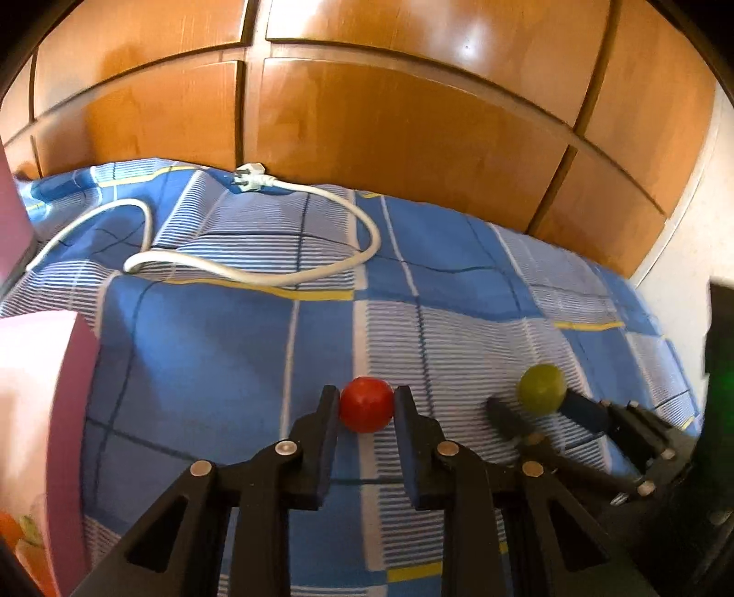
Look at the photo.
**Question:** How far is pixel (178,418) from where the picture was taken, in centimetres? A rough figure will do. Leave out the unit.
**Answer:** 11

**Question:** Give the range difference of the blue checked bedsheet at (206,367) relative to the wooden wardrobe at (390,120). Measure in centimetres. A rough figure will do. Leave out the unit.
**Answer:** -11

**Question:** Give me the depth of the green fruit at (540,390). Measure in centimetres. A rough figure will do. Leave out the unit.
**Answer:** 13

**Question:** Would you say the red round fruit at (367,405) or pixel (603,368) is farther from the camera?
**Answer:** pixel (603,368)

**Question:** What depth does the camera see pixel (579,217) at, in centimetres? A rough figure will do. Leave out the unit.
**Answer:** 32

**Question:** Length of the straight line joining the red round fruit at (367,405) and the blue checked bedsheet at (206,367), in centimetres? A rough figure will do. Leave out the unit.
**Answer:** 8

